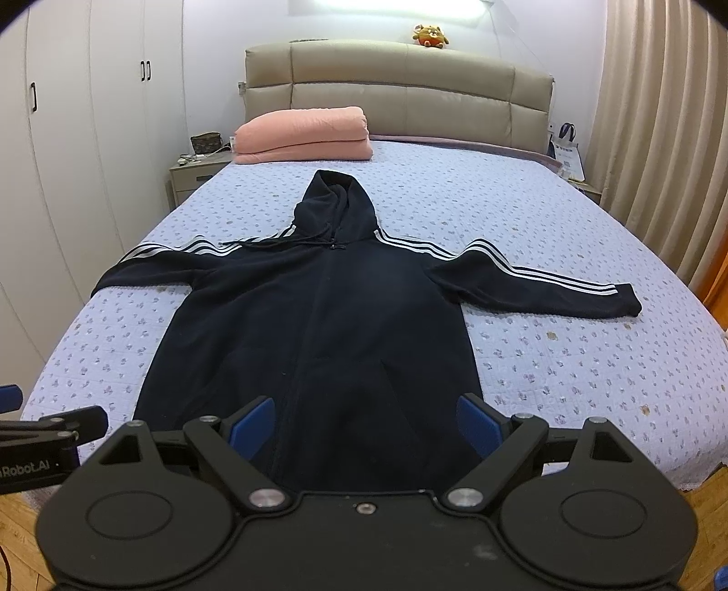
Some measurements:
**Question:** How far is pixel [599, 370] from where the picture was taken? In cm, please. Digits only.
**Answer:** 49

**Question:** How far is pixel [248, 174] from where the picture was taken? In cm, please. Digits only.
**Answer:** 120

**Question:** How far is pixel [114, 146] from where the picture was taken? In cm, please. Digits only.
**Answer:** 118

